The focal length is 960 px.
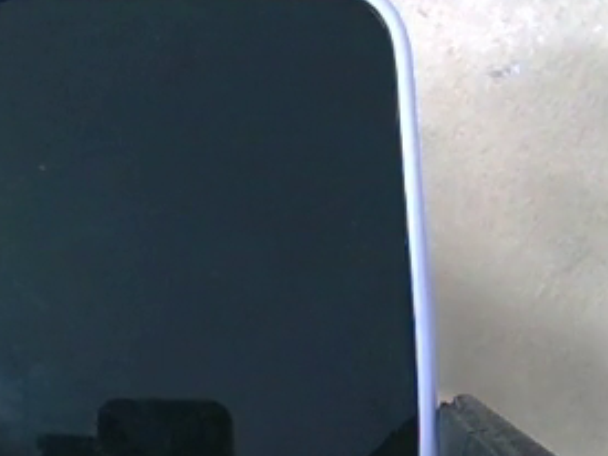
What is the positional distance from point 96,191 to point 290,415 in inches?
1.77

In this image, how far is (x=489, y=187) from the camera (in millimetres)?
232

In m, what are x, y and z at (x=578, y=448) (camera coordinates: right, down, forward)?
(0.063, 0.052, 0.227)

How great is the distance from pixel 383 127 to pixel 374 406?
0.044 metres

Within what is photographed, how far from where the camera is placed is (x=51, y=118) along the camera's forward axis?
148 mm

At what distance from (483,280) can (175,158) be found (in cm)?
10.8

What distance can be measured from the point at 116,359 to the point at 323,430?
0.107 feet

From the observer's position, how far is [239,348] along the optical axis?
0.144 metres

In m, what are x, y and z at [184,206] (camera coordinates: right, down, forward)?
(-0.019, -0.003, 0.148)

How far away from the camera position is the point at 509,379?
0.234 metres

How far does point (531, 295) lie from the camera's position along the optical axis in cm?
22.9

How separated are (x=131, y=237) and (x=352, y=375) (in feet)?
0.129

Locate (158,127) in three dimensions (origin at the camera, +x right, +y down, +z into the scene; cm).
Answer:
(-2.3, -1.5, 15.0)

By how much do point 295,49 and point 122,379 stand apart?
5.9 cm

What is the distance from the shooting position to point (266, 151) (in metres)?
0.153

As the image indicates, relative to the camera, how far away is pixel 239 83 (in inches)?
6.08

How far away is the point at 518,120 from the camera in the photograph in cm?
22.7

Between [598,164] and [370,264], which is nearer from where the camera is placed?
[370,264]

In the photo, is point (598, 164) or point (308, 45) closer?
point (308, 45)

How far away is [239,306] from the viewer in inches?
5.73
